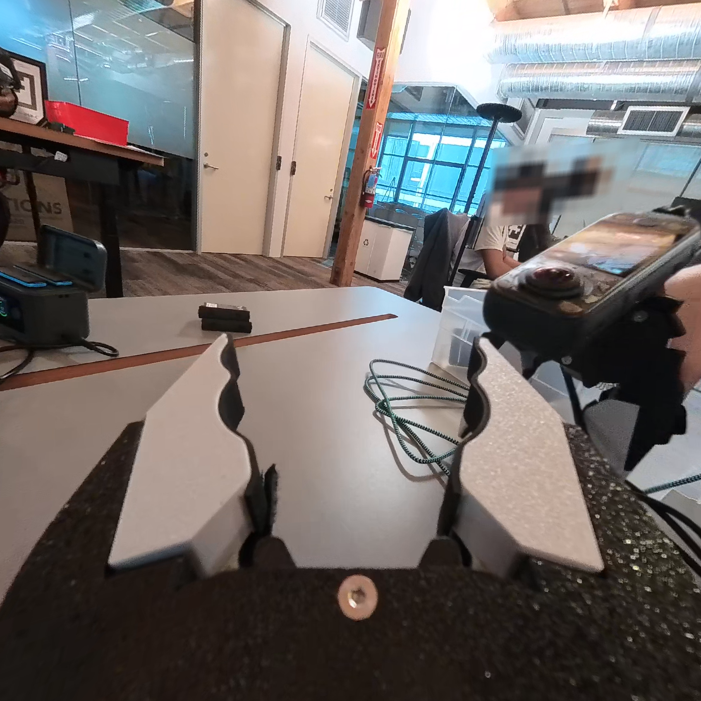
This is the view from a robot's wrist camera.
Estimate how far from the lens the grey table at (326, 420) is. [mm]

I'd estimate 283 millimetres.

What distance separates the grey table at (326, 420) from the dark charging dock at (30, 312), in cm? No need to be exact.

Roughly 25 centimetres.

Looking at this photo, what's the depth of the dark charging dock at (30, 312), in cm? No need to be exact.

It's roughly 27 centimetres from the lens.

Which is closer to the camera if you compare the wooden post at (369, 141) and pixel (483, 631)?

Pretty sure it's pixel (483, 631).

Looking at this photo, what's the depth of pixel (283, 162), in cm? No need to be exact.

Looks like 424 centimetres.

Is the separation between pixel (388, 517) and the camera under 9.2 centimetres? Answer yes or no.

no

